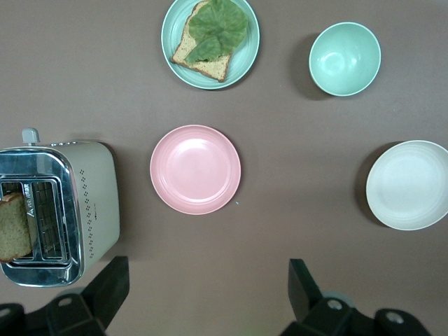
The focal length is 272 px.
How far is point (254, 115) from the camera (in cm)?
58.6
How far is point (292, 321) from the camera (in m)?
0.662
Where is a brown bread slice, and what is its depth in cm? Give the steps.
Location: (14, 227)
Endpoints: (15, 192), (15, 258)
Apparent size = 258 - 192 = 66 px
True size ≈ 11.3 cm
Distance = focal length * true size / apparent size = 272 * 11.3 / 66 = 46.6 cm
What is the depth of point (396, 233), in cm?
61.6
